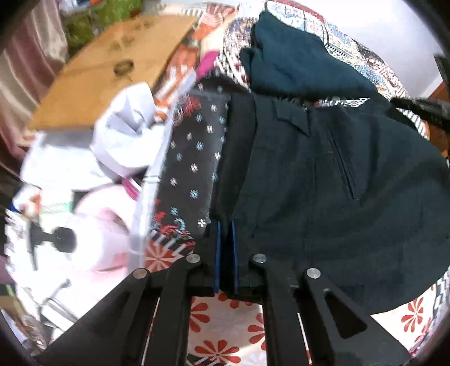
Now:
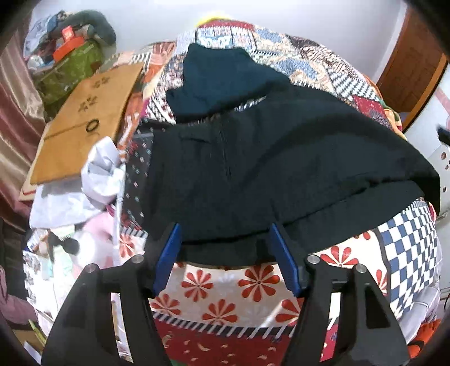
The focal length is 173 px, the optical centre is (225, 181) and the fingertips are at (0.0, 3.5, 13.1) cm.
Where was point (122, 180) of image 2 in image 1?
[161, 150]
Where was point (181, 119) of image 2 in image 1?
[258, 89]
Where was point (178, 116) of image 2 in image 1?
[255, 84]
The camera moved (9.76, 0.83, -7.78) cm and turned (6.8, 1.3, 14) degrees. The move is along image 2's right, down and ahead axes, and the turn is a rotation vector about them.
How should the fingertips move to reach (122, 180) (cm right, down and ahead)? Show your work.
Same point in image 1: (161, 150)
Lens distortion: too large to triangulate
Estimated depth: about 25.9 cm
Right of the camera: about -17.6 cm
Down from the camera: about -0.3 cm
From the fingertips = (right, down, depth) - fingertips = (-17.6, -0.3, 25.9) - (0.0, 3.5, 13.1) = (-17.6, -3.8, 12.8) cm
Between the fingers? no
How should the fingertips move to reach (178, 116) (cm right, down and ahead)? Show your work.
Same point in image 1: (255, 84)
Lens distortion: too large to triangulate
Estimated depth: about 31.2 cm
Right of the camera: about -9.3 cm
Down from the camera: about -12.7 cm
From the fingertips = (right, down, depth) - fingertips = (-9.3, -12.7, 31.2) - (0.0, 3.5, 13.1) = (-9.3, -16.2, 18.1) cm
Between the fingers? no
